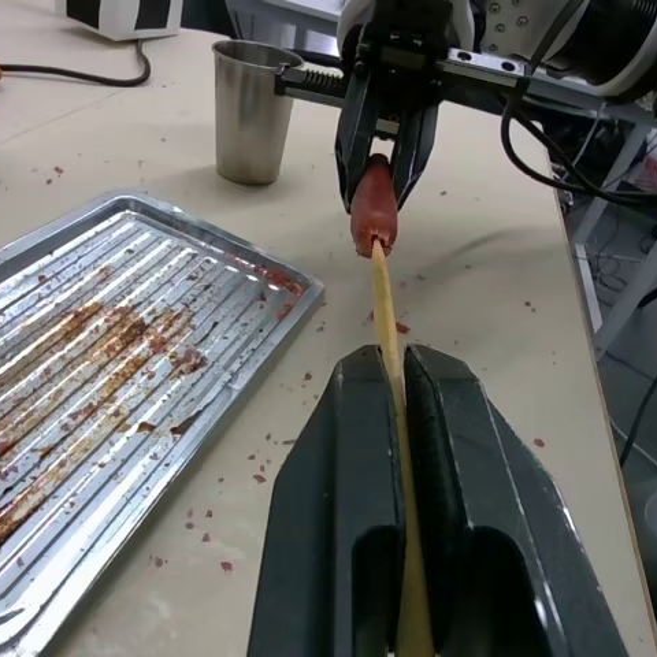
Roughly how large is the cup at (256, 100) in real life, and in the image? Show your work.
Physical span: about 10.2 cm
Edges: (256, 43), (256, 185)
Apparent span = 185 - 43 = 142 px
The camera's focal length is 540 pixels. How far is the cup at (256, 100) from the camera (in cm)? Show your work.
Distance = focal length * physical span / apparent span = 540 * 10.2 / 142 = 38.8 cm
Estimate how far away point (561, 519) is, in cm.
6.2
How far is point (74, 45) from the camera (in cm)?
56.3
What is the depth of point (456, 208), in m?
0.409
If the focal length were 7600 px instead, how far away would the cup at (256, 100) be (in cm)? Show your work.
Distance = focal length * physical span / apparent span = 7600 * 10.2 / 142 = 545.9 cm
